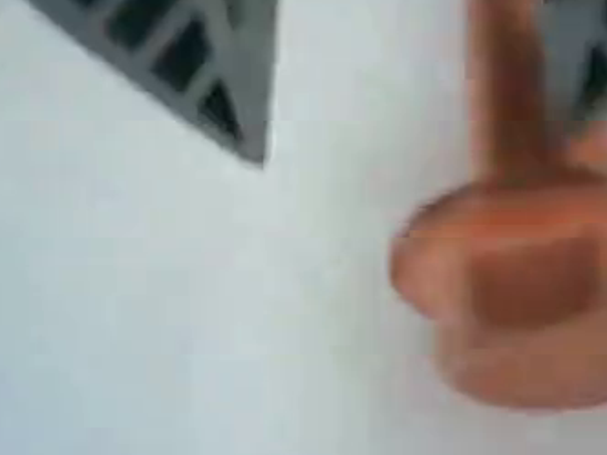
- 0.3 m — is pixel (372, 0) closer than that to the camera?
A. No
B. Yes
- B
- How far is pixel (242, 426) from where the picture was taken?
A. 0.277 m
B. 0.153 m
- B
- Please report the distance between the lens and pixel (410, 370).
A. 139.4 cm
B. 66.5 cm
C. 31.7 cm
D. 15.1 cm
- D
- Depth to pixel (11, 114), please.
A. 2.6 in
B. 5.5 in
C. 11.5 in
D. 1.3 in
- B
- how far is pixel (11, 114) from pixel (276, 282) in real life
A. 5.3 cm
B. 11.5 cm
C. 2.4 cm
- A
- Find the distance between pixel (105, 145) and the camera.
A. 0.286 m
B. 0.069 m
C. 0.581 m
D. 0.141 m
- D
